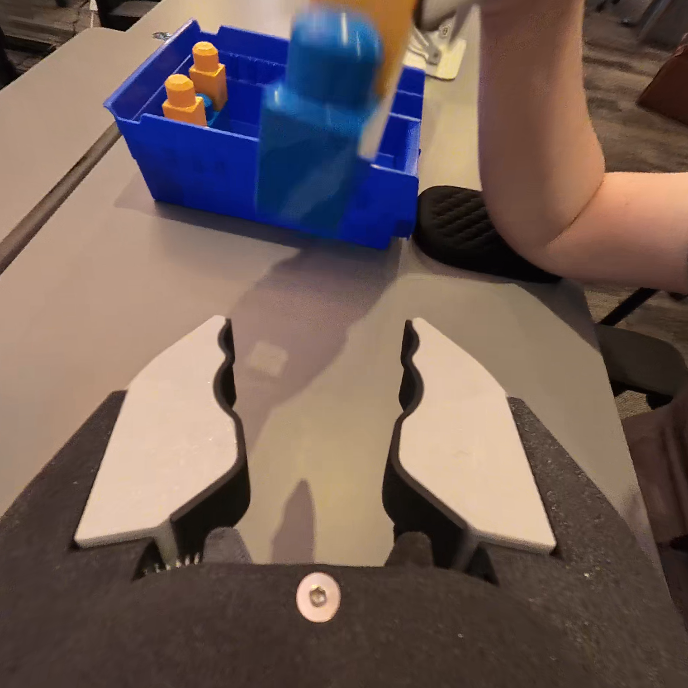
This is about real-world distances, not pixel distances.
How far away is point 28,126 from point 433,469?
0.605 meters

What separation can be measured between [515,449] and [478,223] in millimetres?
405

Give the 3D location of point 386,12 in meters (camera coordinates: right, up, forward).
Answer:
(0.011, 0.095, 0.105)

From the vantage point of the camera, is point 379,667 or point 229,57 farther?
point 229,57

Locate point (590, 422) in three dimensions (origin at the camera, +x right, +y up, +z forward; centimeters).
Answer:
(21.9, -7.0, 34.2)

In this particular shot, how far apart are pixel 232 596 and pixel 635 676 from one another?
0.053m

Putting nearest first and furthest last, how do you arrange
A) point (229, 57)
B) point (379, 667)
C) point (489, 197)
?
point (379, 667)
point (489, 197)
point (229, 57)

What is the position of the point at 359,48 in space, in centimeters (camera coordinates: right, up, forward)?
(0.3, 7.5, 9.2)

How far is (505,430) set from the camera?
0.084 m

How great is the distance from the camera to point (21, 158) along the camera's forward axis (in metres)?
0.388

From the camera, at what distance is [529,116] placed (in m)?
0.291

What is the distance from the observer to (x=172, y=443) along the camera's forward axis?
7.4 cm

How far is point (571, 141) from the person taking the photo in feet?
1.006

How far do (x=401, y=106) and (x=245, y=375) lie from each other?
0.391 metres

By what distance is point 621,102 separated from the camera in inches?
97.77

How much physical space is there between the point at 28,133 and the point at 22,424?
38.0cm

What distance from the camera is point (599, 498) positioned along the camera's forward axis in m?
0.071

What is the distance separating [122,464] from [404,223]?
34.6cm

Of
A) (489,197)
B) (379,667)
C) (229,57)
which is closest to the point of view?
(379,667)

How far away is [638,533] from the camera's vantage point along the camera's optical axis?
0.296 meters

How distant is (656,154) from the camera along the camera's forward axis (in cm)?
217.4

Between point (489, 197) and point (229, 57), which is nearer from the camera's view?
point (489, 197)
